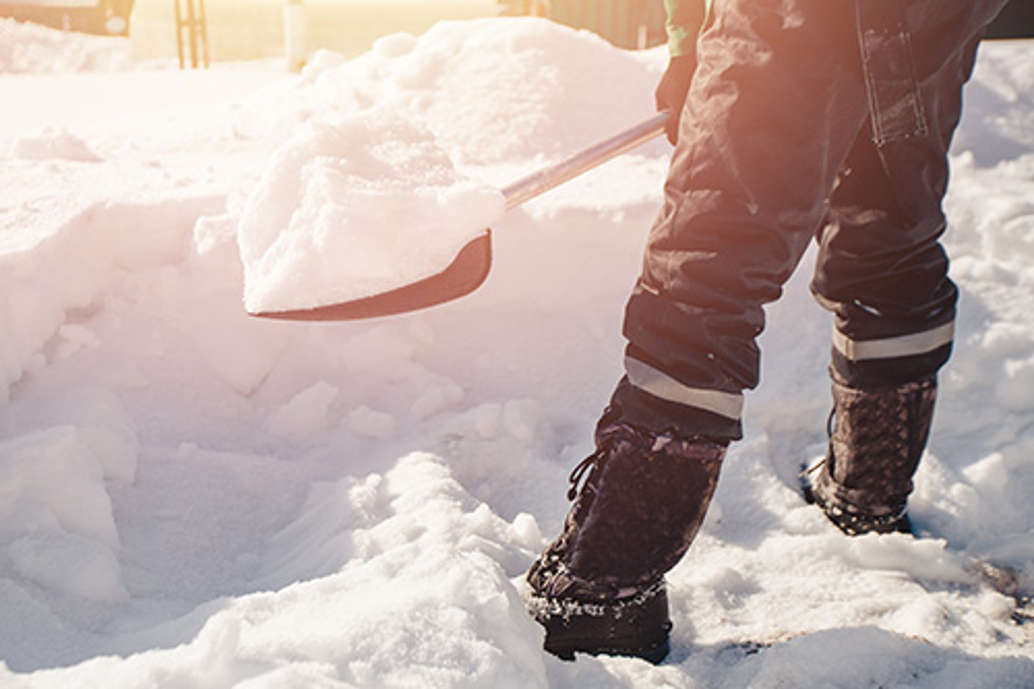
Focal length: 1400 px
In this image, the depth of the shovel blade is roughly 6.8 feet.
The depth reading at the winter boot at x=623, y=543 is 6.3 feet.
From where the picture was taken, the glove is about 7.6 feet away.
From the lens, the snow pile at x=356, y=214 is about 6.6 feet away.
